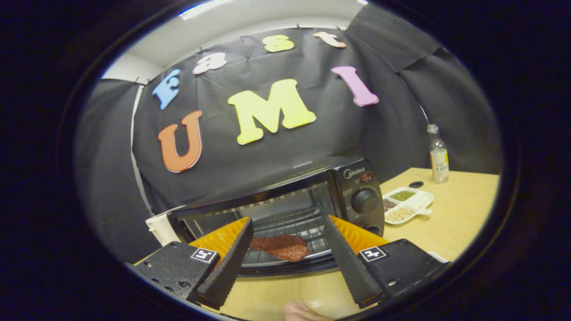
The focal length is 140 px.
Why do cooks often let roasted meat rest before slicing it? Resting helps the meat keep more of its juices when it's cut.
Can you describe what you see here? My two gripper fingers are in front of a black toaster oven on a wooden table, with a white divided dish and a bottle to the right and colourful letters on a dark curtain behind.
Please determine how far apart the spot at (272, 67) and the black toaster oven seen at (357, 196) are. 836 mm
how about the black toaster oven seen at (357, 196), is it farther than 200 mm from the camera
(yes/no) no
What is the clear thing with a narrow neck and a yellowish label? A bottle.
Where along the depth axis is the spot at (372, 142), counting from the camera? 588 mm
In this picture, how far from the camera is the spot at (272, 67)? 633 mm
